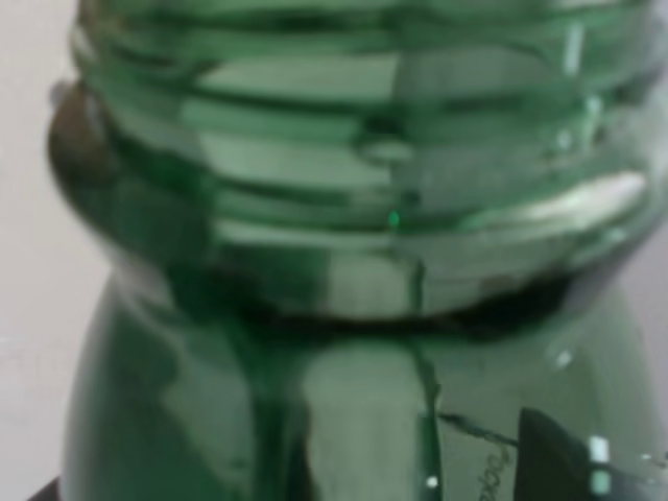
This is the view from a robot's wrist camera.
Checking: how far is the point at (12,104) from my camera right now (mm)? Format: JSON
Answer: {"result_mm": 203}
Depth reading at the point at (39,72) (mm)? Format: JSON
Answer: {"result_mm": 210}
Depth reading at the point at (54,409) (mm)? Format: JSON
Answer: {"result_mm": 241}
